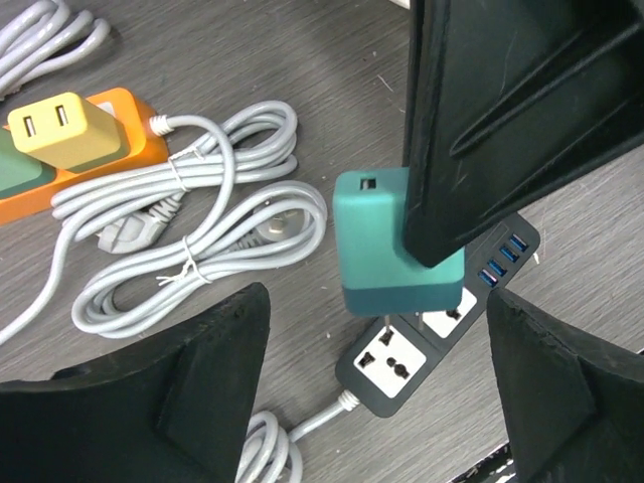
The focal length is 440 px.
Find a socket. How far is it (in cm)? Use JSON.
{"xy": [427, 334], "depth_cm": 27.4}
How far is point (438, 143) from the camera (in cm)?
11.1
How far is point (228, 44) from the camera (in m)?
0.32
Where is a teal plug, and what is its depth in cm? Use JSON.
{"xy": [391, 286], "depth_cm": 13.9}
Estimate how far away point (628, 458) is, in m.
0.06
